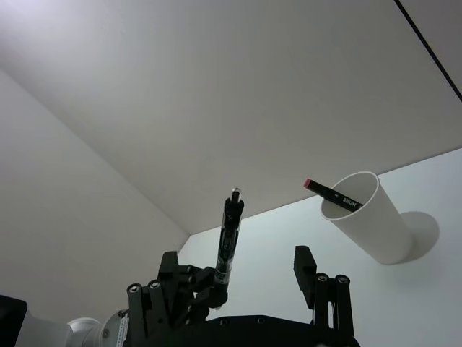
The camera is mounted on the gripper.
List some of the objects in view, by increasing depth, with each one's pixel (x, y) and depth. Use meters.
black marker: [234, 206]; 0.163 m
white cup: [377, 228]; 0.360 m
black marker: [349, 204]; 0.406 m

